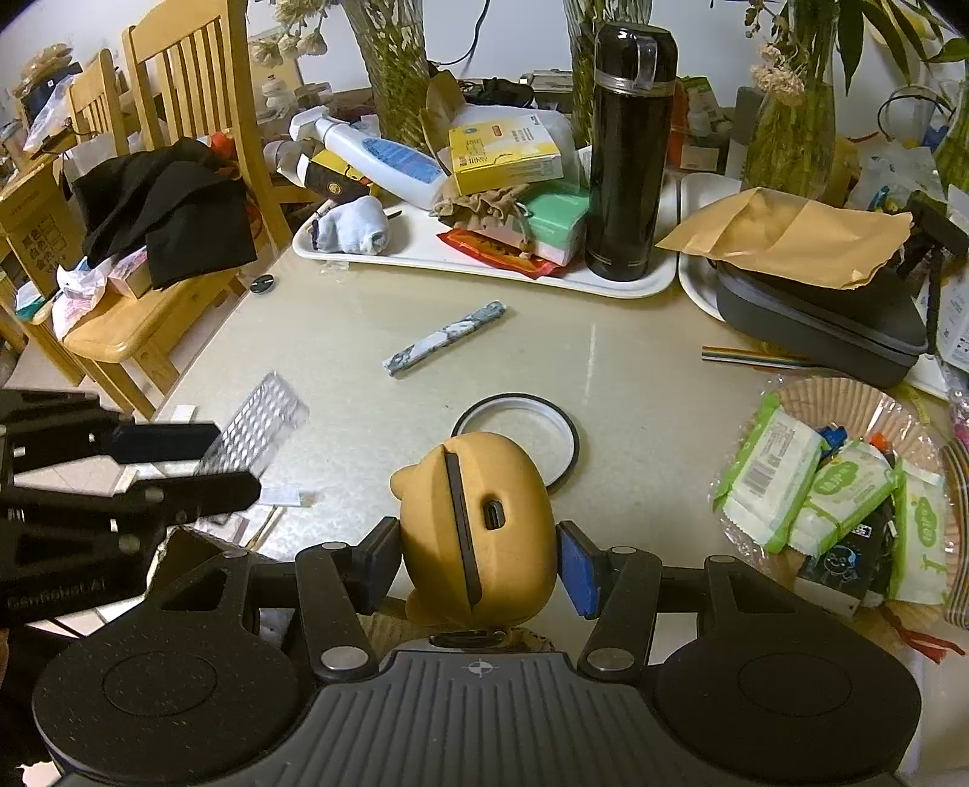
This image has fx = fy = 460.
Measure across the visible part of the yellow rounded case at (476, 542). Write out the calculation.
True size ≈ 6.2 cm
Edge pixels: (463, 433), (488, 630)
Size in pixels = √((488 - 463)² + (630 - 433)²) = 199 px
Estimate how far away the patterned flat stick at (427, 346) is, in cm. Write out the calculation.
True size ≈ 11.5 cm
Edge pixels: (385, 370), (504, 305)
Size in pixels = √((504 - 385)² + (370 - 305)²) = 136 px
Depth = focal length · true size / size in pixels = 460 · 11.5 / 136 = 38.9 cm
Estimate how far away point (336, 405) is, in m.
0.359
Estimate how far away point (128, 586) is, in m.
0.091
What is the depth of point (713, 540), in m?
0.265
